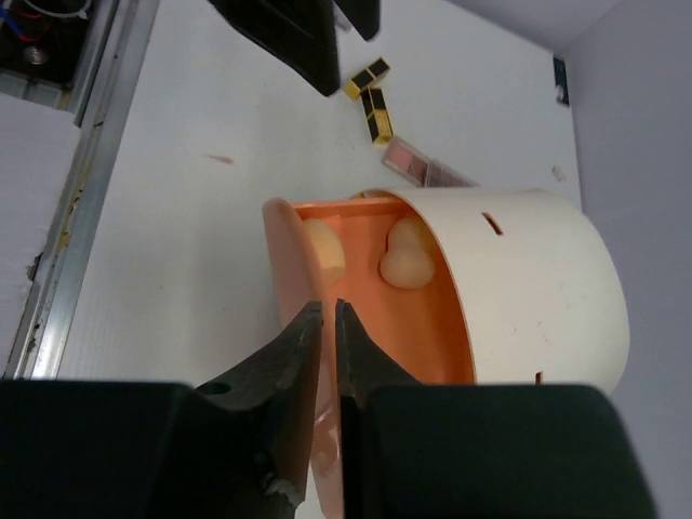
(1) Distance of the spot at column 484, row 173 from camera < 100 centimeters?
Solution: yes
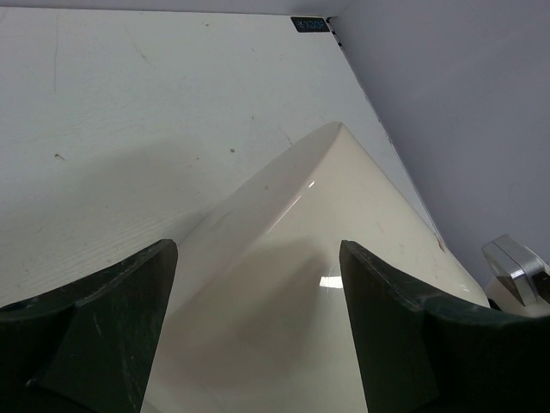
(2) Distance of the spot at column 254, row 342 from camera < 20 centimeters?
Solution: yes
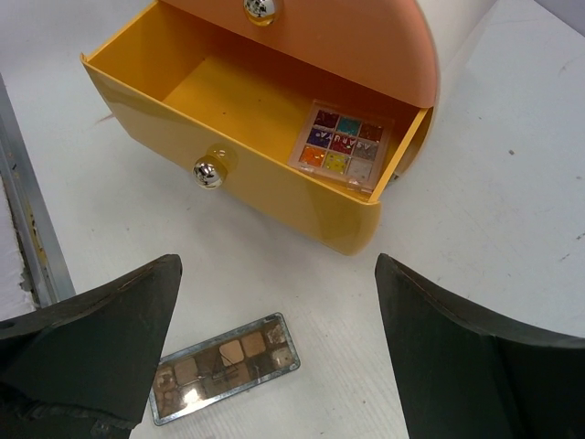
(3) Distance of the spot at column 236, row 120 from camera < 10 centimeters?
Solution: no
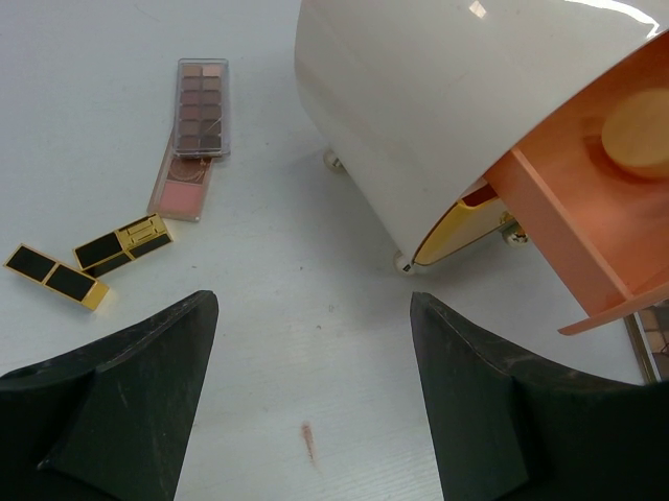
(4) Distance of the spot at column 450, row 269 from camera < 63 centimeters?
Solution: yes
